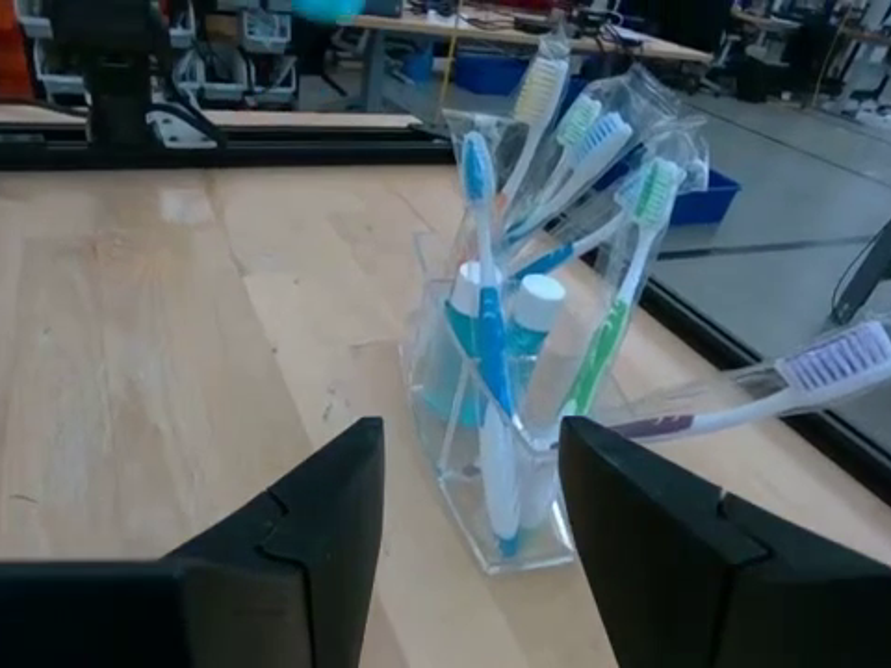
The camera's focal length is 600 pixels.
Question: If the gripper moves 30cm in the direction it points, is it still short of the white cap located at column 541, row 295, or not?
Answer: Nope

Question: In this image, how far are the gripper's fingertips from the pale toothbrush located at column 841, row 368? No need to be exact. Reply in plain English.
Answer: The pale toothbrush located at column 841, row 368 sits 13cm from the gripper's fingertips.

Question: From the wrist camera, does the white cap located at column 541, row 295 show up left or right of the gripper? Reply in plain English.
Answer: Aligning the TCP with the white cap located at column 541, row 295 requires a shift to the right.

